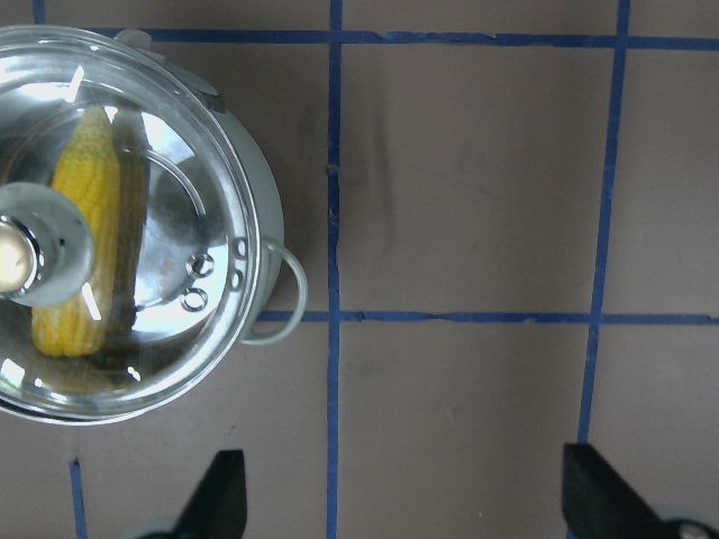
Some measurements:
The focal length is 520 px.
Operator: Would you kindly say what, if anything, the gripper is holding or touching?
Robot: The gripper doesn't appear to be holding or touching anything.
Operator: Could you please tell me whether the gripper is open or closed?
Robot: It is open.
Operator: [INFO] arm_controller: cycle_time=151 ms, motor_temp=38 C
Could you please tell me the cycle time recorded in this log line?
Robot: The recorded cycle time is 151 ms.
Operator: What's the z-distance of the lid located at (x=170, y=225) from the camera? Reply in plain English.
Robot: Close to 394mm.
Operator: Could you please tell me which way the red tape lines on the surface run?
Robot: The tape lines are actually blue rather than red, and they run both across and up and down the image, forming a grid.
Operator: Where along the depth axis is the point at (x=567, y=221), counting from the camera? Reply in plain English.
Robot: The point at (x=567, y=221) sits about 457mm away.
